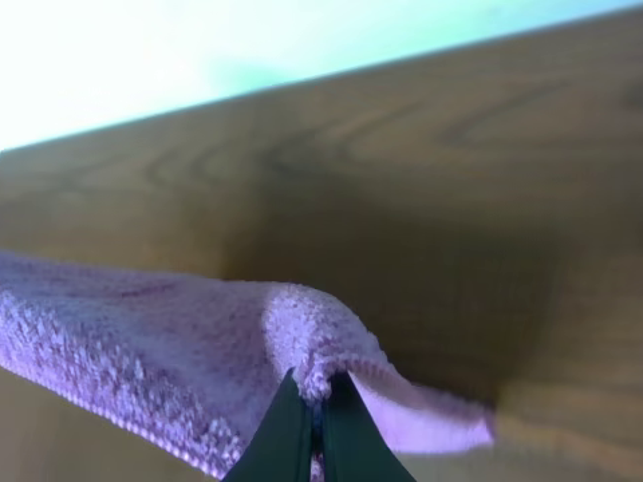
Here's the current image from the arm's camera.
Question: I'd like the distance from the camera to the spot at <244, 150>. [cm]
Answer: 49.4 centimetres or so.

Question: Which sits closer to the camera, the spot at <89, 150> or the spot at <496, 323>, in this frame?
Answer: The spot at <496, 323> is closer.

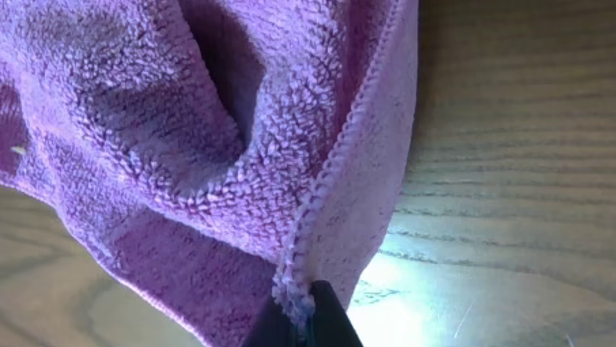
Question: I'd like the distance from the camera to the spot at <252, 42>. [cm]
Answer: 16.0 centimetres or so.

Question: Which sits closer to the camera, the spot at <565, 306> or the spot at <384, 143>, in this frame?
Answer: The spot at <384, 143> is closer.

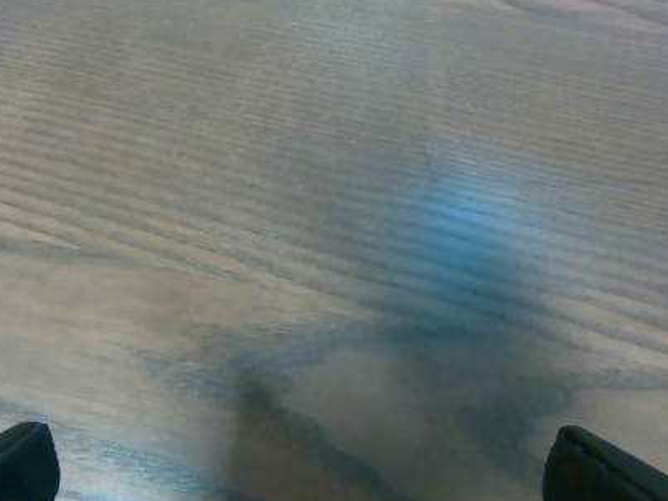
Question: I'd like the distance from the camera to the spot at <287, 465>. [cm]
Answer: 18.0 centimetres or so.

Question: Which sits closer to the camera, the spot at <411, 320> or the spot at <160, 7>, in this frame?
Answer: The spot at <411, 320> is closer.

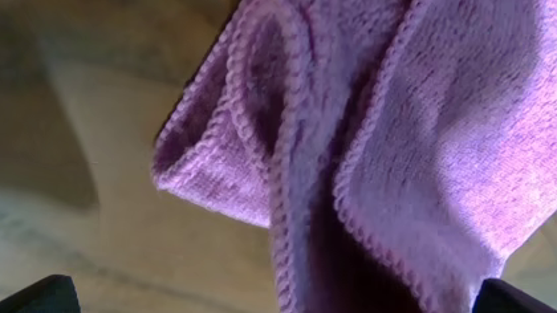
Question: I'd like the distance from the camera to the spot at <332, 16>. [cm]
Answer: 8.2 centimetres or so.

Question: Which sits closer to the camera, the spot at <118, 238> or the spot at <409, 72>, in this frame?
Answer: The spot at <409, 72> is closer.

